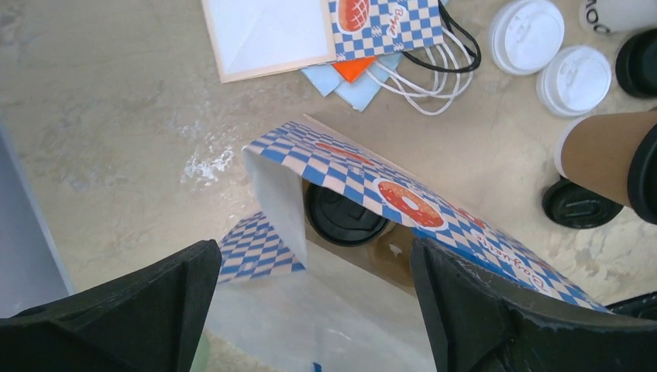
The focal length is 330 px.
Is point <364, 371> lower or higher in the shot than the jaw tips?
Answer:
lower
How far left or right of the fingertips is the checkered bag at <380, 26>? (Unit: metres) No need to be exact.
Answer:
right by 0.06 metres
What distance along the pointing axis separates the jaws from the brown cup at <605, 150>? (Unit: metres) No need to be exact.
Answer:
about 0.11 metres
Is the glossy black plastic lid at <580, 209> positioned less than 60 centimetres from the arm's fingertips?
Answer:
yes
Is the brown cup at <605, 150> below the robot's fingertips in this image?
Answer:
no
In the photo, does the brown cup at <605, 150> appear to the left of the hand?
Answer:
no
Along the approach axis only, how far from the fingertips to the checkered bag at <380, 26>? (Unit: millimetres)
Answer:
about 326 millimetres
